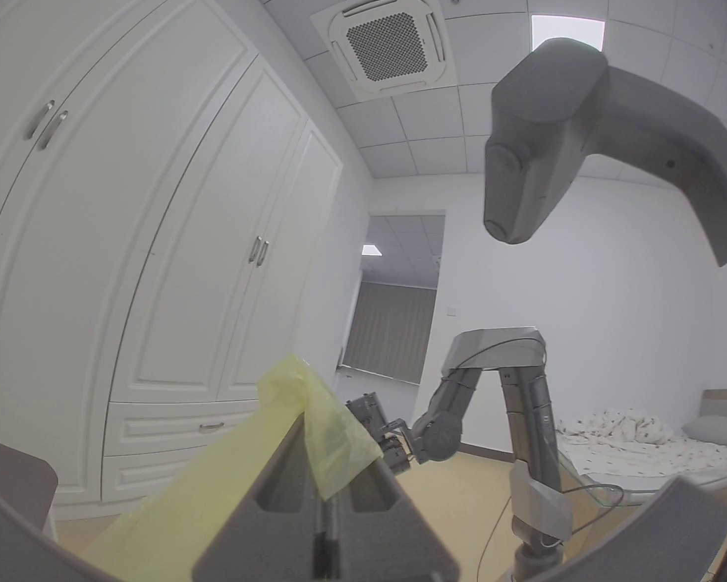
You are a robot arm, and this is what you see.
The vector from the surface at x=287, y=296 to the surface at x=270, y=58 has a length of 1.759m.
The camera is separated from the surface at x=270, y=58 by 1.367m.
Comparing how far the surface at x=381, y=213 and the surface at x=143, y=170 are from the camera, the farther is the surface at x=381, y=213.
Checking the surface at x=272, y=245 against the surface at x=482, y=284, the farther from the camera turns out to be the surface at x=482, y=284.
Seen from the camera, the surface at x=297, y=193 lies at a depth of 1.112m.
The distance from the camera to the surface at x=287, y=296 is 1.142m.
Between the surface at x=381, y=213 and the surface at x=272, y=245, the distance is 2.397m.
Straight-line distance, the surface at x=297, y=193 to the surface at x=143, y=170: 0.693m.
